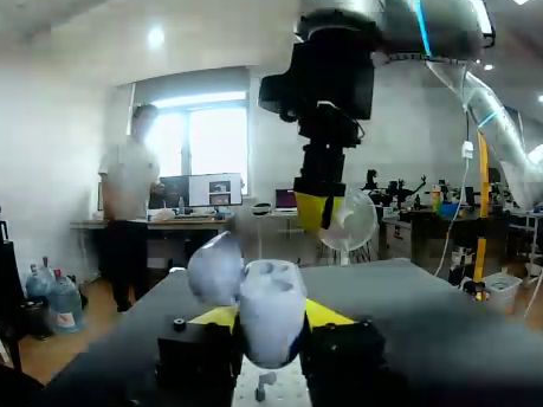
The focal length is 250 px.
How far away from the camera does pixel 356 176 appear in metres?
2.77

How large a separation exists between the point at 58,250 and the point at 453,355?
284.4cm

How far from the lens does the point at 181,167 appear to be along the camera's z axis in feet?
9.61

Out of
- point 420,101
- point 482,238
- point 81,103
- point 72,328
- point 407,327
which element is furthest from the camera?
point 420,101

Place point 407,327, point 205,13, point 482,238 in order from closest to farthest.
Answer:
point 407,327, point 482,238, point 205,13

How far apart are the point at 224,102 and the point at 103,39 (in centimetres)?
168.1

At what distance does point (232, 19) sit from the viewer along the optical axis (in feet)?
6.15

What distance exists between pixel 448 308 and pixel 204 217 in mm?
2100

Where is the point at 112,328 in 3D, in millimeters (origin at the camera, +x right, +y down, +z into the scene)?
(-267, 209, 318)

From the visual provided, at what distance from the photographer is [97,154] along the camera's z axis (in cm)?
247.2

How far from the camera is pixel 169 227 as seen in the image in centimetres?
194.8

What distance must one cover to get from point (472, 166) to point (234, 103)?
3267 mm

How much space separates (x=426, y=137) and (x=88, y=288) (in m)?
4.34

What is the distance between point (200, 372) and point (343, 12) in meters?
0.25

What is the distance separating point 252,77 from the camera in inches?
109.57

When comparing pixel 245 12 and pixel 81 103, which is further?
pixel 81 103

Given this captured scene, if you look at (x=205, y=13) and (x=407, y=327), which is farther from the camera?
(x=205, y=13)

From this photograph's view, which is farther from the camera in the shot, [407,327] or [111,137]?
[111,137]

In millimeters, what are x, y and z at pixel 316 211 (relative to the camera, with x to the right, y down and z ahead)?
(41, 7, 225)

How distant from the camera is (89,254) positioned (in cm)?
225.0

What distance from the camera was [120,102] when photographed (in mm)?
2707

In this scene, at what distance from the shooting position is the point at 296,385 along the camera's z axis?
217mm

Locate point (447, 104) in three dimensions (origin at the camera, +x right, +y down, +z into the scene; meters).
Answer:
(2.380, -1.342, 2.551)
